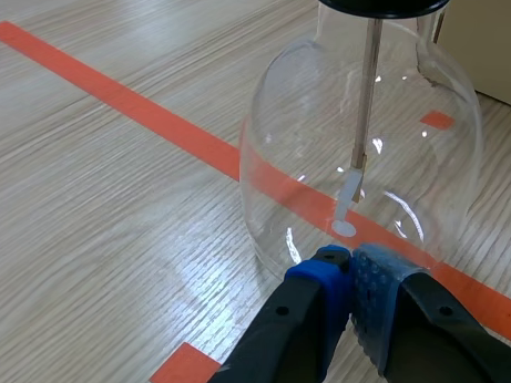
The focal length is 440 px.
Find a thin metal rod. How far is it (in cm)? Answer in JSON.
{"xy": [374, 24], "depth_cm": 11.5}
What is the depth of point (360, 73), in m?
0.127
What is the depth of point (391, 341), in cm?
10.5
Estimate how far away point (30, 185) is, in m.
0.229
